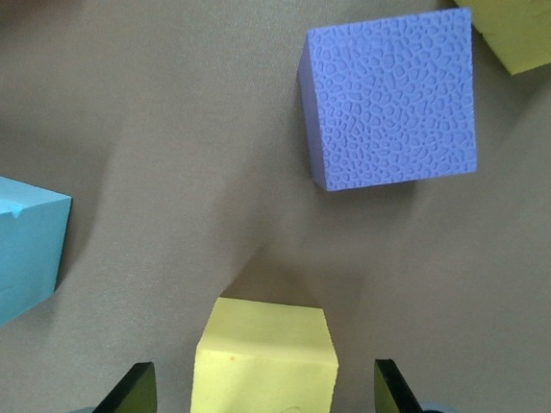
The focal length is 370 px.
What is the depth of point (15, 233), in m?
0.16
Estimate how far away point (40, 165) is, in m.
0.20
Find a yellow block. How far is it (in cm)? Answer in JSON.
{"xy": [264, 372], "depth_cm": 15.5}
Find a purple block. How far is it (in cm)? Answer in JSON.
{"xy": [387, 84], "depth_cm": 13.7}
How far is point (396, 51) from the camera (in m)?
0.14
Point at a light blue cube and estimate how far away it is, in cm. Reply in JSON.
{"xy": [23, 216], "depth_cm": 16.3}
